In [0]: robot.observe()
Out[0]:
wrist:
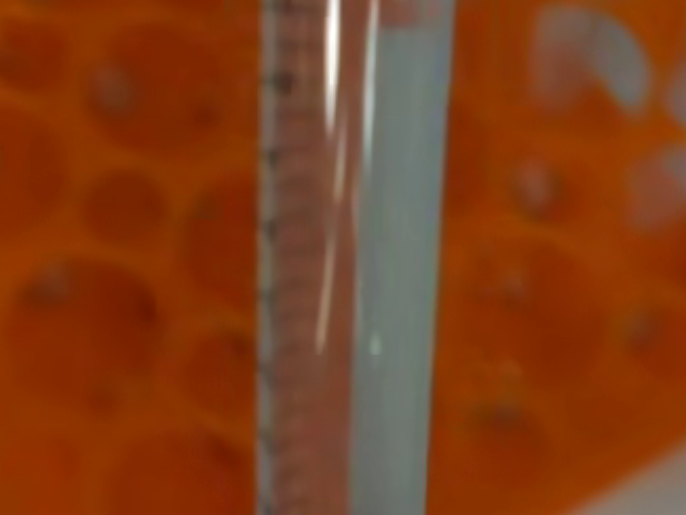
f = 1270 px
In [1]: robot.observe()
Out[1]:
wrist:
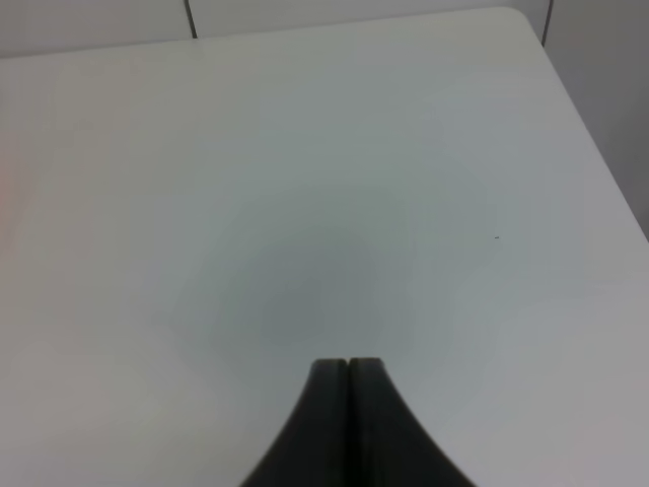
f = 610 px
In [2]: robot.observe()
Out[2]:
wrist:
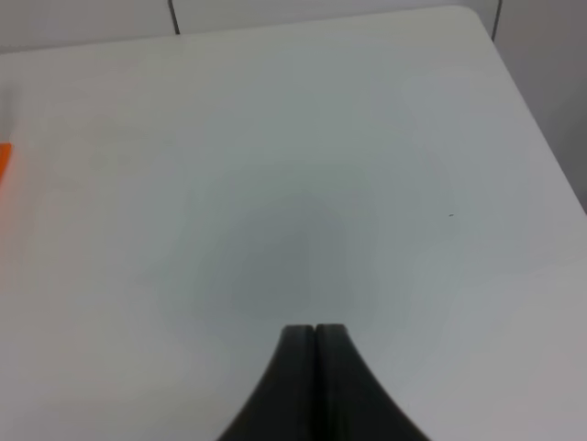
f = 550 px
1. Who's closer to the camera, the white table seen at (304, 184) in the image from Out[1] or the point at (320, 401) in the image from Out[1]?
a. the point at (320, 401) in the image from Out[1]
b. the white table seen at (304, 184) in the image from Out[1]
a. the point at (320, 401) in the image from Out[1]
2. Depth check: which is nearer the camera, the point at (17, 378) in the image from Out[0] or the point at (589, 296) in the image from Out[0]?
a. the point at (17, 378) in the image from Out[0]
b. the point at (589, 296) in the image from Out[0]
a. the point at (17, 378) in the image from Out[0]
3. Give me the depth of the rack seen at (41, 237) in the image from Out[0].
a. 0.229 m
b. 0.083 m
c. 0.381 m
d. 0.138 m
a. 0.229 m
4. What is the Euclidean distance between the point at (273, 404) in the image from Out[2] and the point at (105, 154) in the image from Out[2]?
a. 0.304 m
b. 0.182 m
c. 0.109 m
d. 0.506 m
d. 0.506 m
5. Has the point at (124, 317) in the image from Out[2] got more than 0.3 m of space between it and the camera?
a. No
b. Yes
b. Yes
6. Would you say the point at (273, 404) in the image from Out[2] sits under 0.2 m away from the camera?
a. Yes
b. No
a. Yes
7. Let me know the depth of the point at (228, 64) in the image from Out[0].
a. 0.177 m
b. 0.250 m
b. 0.250 m
